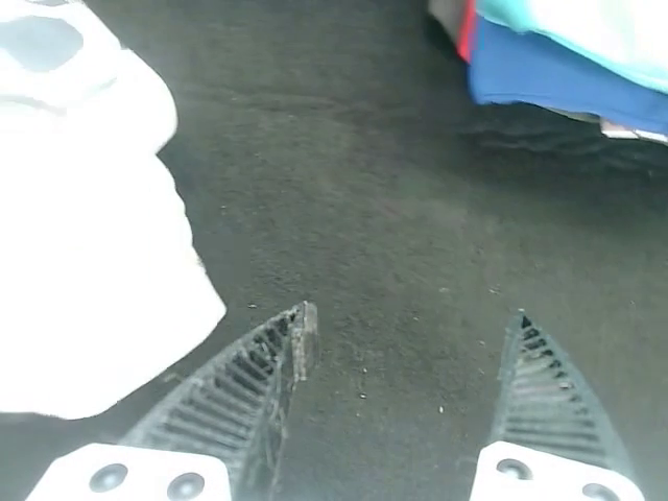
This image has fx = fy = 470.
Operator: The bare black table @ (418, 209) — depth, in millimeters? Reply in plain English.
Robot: The bare black table @ (418, 209) lies at roughly 238 mm from the camera.
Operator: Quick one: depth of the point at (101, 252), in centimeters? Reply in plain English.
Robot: In camera coordinates, the point at (101, 252) has a depth of 17.1 cm.
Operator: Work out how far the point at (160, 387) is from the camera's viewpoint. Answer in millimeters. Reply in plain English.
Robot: From where the picture was taken, the point at (160, 387) is about 228 mm away.
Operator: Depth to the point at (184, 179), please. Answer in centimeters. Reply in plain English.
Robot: The point at (184, 179) appears at a camera distance of 23.1 cm.
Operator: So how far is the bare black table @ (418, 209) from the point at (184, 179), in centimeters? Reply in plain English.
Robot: The distance from the bare black table @ (418, 209) to the point at (184, 179) is 11.6 cm.
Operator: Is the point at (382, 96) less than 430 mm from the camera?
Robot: Yes
